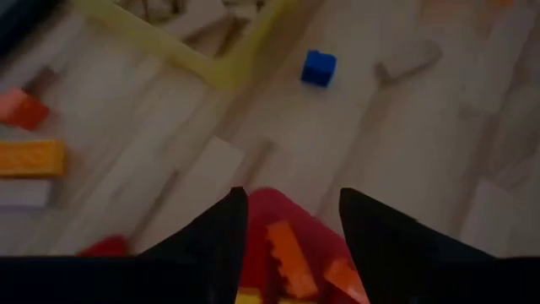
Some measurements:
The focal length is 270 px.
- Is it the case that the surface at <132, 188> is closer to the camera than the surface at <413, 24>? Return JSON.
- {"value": true}
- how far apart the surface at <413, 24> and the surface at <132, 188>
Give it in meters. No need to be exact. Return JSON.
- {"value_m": 0.39}
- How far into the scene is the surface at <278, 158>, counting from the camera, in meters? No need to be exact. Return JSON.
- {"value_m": 0.29}
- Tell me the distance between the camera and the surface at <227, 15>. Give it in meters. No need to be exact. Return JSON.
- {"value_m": 0.29}
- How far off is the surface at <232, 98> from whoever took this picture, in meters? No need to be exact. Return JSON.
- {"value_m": 0.31}
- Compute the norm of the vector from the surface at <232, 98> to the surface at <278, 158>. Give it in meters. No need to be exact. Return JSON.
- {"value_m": 0.09}
